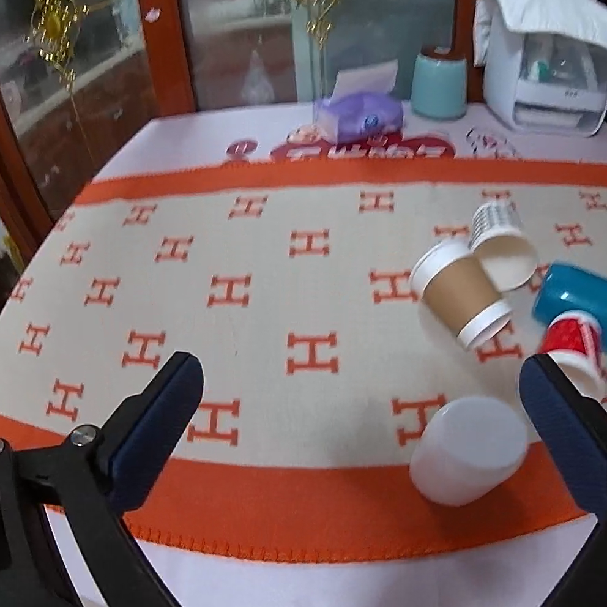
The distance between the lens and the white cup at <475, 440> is 0.185 meters.
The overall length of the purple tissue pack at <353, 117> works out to 0.159 meters.
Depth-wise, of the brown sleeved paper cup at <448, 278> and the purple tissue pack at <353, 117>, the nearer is the brown sleeved paper cup.
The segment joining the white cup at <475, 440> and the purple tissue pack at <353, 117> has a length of 0.540 meters.
